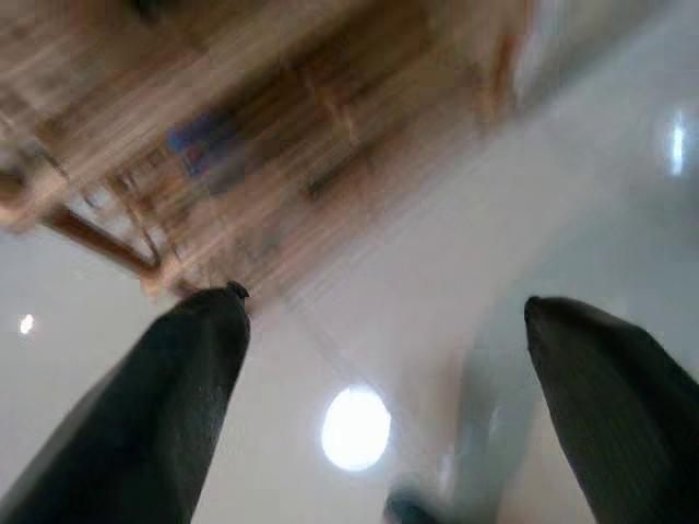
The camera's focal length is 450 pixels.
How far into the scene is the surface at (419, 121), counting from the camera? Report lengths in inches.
Maybe 33.4 in.
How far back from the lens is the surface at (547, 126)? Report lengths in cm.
Around 85.5 cm.
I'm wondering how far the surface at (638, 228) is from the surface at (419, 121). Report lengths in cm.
Best guess: 45.7 cm.
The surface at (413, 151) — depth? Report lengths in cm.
The camera is 83.9 cm from the surface at (413, 151).
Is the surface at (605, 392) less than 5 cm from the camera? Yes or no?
No.
